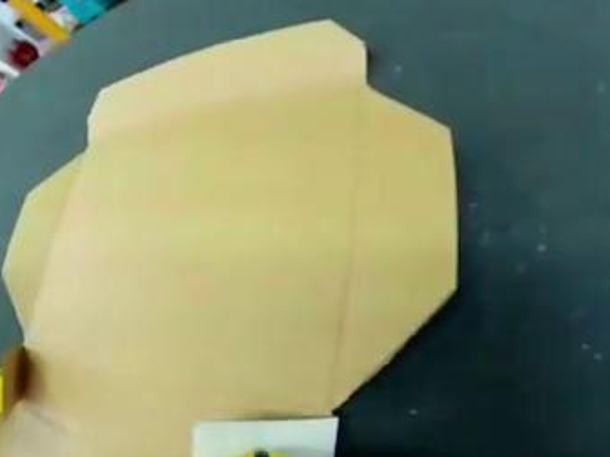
Q1. What's the distance to point (50, 304) from the camera position, in cm?
A1. roughly 17.9 cm

Q2. Compute the depth of point (410, 219) in camera coordinates. Answer in cm.
A2. roughly 12.4 cm

Q3. From the camera, how far is point (277, 386), in cm?
A3. roughly 12.0 cm

Q4. If I drew a straight line from point (206, 406) to point (370, 372), how long would it be, in cm?
A4. roughly 6.3 cm

Q5. i need the depth for point (250, 206)
Answer in cm.
A5. roughly 15.6 cm

Q6. i need the depth for point (370, 372)
Answer in cm.
A6. roughly 10.8 cm

Q7. Give the depth of point (40, 286) relative to the camera. Answer in cm.
A7. roughly 18.8 cm

